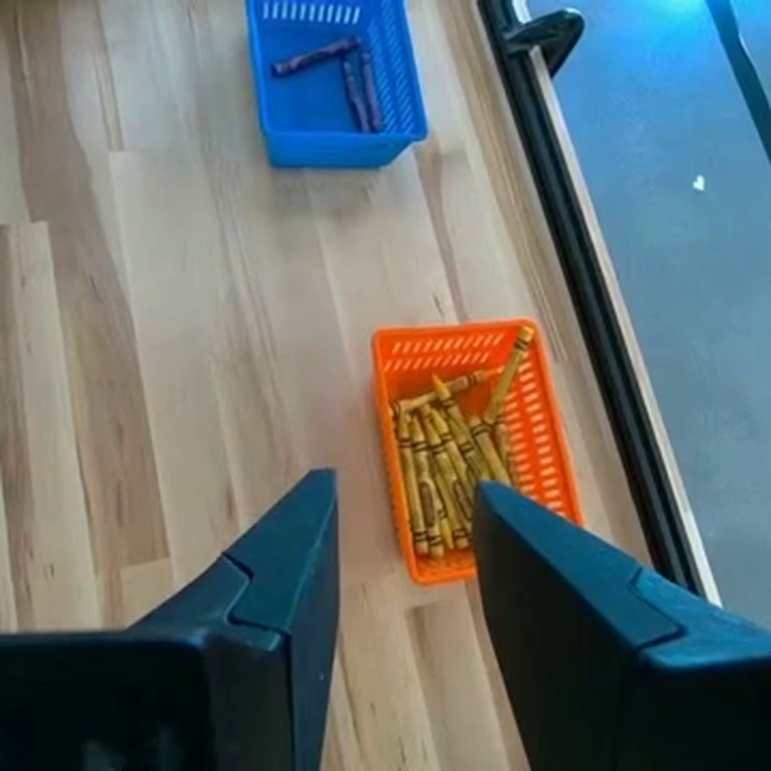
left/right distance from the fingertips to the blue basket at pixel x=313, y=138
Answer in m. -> Left: 0.039 m.
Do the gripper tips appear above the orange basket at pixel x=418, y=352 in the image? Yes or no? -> No.
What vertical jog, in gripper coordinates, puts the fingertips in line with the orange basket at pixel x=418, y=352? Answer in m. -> Down: 0.079 m.
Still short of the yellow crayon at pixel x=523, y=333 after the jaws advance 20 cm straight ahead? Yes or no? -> Yes.
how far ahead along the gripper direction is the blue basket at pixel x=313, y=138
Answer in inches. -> 15.6 in.
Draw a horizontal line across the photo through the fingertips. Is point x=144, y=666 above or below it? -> Below.
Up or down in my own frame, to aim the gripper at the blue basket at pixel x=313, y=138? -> Up.
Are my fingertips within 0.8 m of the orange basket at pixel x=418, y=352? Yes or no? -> Yes.
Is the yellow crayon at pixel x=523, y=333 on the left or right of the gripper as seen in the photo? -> Right.
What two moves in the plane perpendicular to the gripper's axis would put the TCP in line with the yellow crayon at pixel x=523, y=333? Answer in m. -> Right: 0.097 m, down: 0.068 m.
